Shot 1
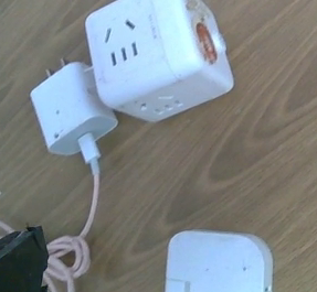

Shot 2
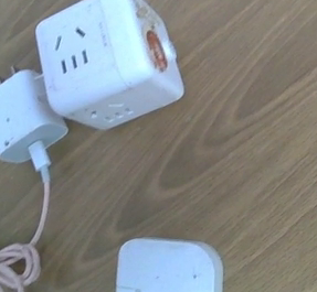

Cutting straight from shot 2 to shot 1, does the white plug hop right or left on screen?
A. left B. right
B
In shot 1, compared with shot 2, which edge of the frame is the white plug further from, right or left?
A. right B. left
B
